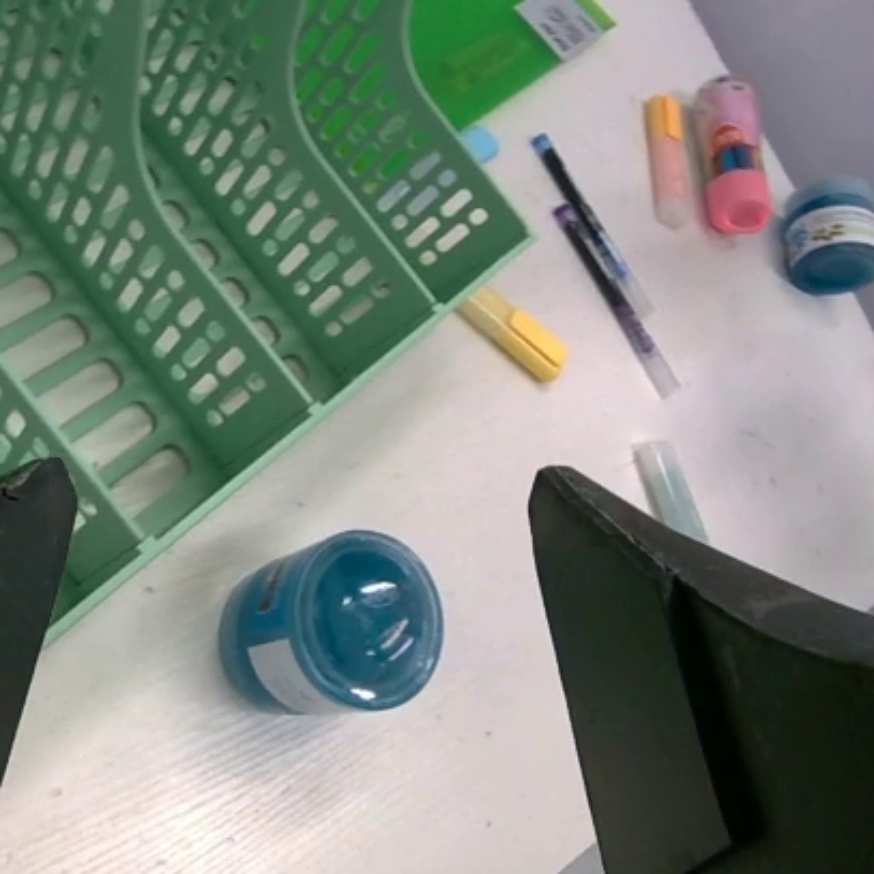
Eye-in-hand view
will need to grip the round blue container located at <336, 628>, how wide is it
Reply in plain English. About 59 millimetres, judging by the image.
What's the end-to-end length of the round blue container located at <336, 628>? Reply in plain English. 89 millimetres or so.
Give the depth of the round blue container located at <336, 628> relative to the camera. Reply in plain English. Roughly 300 millimetres.
